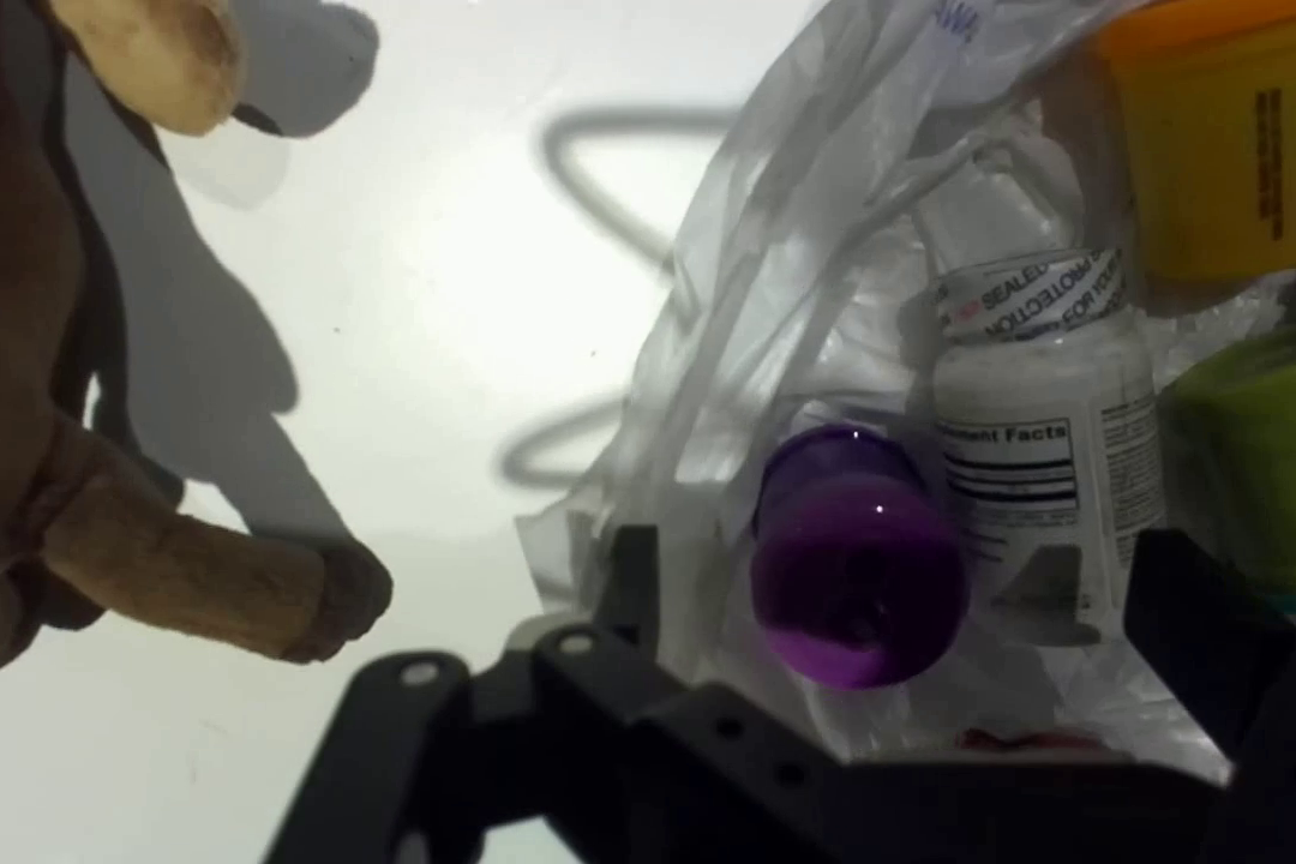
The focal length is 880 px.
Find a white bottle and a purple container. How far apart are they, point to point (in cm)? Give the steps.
White bottle: at (1044, 373), depth ≈ 18.0 cm
Purple container: at (857, 577), depth ≈ 17.5 cm
Gap in the image plane ≈ 5.7 cm
Depth gap = 18.0 − 17.5 = 0.5 cm
Straight-line distance = √(gap in the image plane² + depth gap²) = √(5.7² + 0.5²) = 5.7 cm
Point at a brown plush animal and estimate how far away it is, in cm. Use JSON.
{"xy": [79, 544], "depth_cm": 18.4}
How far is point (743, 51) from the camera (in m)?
0.208
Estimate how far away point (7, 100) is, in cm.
18.7
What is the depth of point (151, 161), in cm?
21.9
